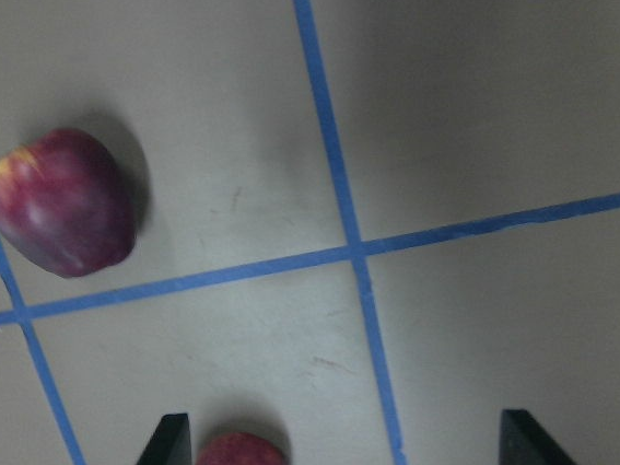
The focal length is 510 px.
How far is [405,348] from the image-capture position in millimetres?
356

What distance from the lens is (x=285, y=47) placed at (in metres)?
0.309

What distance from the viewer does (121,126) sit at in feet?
1.054

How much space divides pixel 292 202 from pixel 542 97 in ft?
0.550

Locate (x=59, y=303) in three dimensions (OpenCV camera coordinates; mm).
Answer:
(-175, 50, 351)

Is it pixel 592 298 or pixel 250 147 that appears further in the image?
pixel 592 298

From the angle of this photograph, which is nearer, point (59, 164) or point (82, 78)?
point (59, 164)

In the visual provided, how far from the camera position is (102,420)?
37.4 cm

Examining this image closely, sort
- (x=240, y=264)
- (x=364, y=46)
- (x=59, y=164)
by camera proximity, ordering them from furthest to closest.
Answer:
(x=240, y=264), (x=364, y=46), (x=59, y=164)

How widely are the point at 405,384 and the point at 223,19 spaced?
272 millimetres

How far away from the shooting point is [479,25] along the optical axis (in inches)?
11.99

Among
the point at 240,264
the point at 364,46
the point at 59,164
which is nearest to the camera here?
the point at 59,164

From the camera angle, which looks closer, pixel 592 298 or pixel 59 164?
pixel 59 164

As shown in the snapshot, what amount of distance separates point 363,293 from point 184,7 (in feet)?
0.700

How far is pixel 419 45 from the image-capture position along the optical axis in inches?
12.11

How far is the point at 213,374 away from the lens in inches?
14.32

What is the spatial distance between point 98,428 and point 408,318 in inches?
9.59

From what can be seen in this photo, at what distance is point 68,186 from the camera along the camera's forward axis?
0.278 meters

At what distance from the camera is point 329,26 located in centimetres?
30.6

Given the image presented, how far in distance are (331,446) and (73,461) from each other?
0.198m

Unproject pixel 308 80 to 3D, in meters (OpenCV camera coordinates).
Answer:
(-0.001, -0.093, 0.313)

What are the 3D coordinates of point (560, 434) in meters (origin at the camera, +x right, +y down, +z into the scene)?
(0.183, 0.148, 0.371)

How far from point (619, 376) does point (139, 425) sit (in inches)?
13.73
